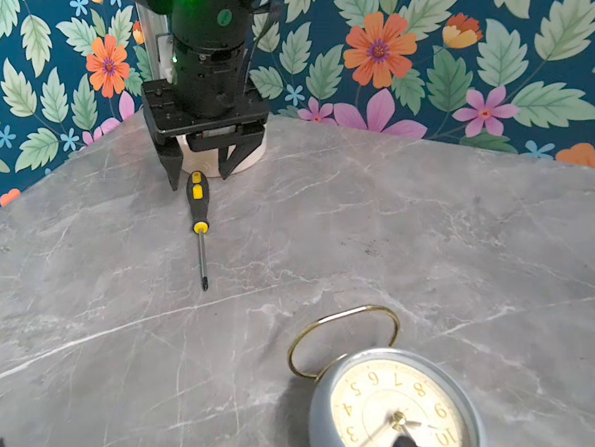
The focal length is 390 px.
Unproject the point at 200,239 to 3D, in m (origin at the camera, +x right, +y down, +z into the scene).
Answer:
(-0.103, 0.015, 0.390)

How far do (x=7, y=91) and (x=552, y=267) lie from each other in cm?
61.8

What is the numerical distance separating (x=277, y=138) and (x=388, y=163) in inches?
5.70

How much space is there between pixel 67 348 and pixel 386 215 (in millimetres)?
325

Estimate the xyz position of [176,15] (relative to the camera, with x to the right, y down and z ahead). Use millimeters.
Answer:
(-83, -132, 254)

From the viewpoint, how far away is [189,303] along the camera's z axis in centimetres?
33.2

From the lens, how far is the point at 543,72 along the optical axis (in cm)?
50.5

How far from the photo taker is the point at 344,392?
0.234 metres

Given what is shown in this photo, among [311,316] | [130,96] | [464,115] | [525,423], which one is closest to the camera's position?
[525,423]

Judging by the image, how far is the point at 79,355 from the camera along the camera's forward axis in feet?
0.950

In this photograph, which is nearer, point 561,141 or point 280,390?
point 280,390

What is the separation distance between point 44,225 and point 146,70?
353mm

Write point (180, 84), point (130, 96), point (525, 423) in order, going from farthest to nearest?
point (130, 96), point (180, 84), point (525, 423)

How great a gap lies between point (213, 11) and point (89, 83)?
0.401 meters

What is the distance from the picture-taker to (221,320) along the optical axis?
32.1cm

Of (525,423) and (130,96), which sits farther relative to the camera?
(130,96)

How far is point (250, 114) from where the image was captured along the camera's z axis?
344mm

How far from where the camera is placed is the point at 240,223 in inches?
16.22

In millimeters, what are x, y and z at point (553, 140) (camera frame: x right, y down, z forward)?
(282, -88, 541)

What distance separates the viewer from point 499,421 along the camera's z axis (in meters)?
0.276

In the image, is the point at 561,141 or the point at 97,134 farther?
the point at 97,134

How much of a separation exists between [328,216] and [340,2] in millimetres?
281

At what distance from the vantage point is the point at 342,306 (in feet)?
1.102
